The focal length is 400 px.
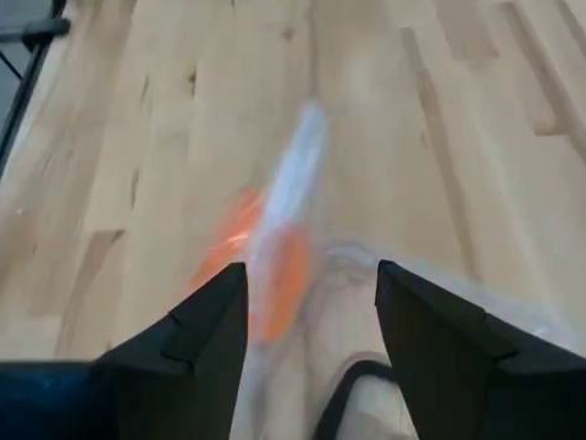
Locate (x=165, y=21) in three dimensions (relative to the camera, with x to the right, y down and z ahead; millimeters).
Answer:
(-154, -238, 467)

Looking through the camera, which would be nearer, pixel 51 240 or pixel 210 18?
pixel 51 240

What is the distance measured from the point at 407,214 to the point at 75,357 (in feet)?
0.904

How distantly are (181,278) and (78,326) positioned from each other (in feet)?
0.279

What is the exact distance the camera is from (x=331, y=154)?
0.356 meters

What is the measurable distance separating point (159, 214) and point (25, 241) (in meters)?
0.121

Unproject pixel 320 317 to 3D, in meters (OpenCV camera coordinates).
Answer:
(0.019, 0.070, 0.288)

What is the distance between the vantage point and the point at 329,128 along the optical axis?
0.371 metres

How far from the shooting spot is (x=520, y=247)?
30.3 centimetres

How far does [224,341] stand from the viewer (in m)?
0.074

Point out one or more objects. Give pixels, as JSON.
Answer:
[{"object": "bandage", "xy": [267, 264]}]

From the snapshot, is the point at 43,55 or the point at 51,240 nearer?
the point at 51,240

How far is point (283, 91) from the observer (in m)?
0.398

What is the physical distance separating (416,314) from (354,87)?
0.347 m

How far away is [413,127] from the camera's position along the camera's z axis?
36.5cm

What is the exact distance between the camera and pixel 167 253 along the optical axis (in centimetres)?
32.1

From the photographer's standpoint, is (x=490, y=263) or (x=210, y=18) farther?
(x=210, y=18)

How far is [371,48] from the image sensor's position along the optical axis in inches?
16.47
